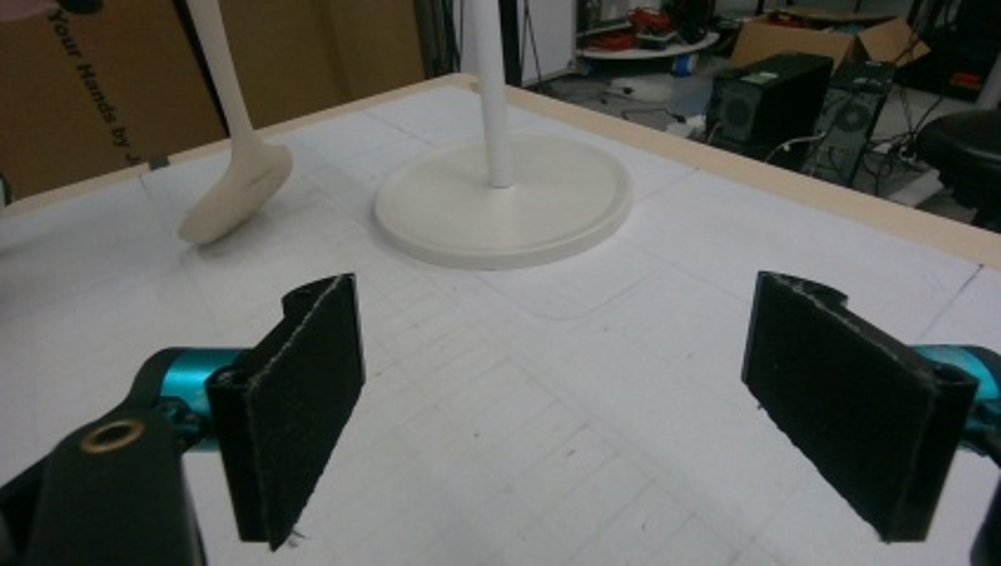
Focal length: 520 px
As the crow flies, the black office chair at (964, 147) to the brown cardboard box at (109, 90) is 185.3 cm.
